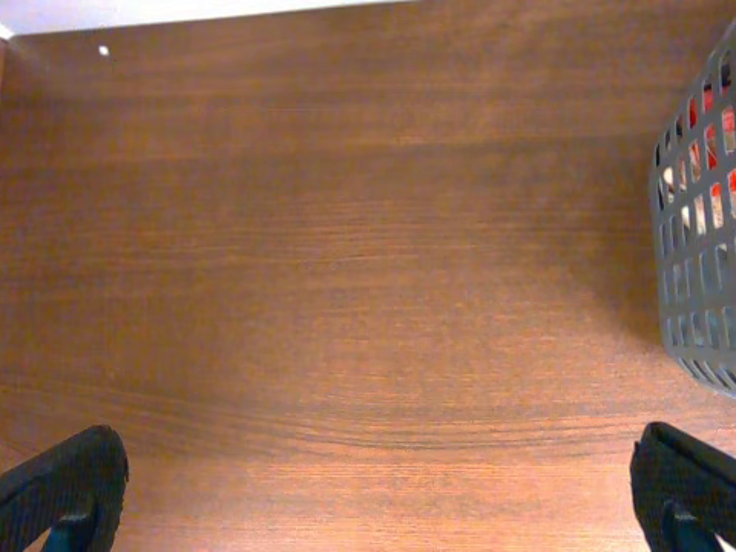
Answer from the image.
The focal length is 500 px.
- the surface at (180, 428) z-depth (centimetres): 44.8
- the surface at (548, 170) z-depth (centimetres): 42.9
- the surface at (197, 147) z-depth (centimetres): 49.0
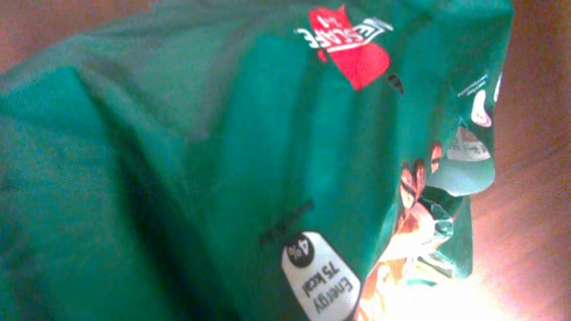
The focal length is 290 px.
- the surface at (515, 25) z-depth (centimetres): 30.1
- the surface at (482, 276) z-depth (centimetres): 33.9
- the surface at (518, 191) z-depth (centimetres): 33.5
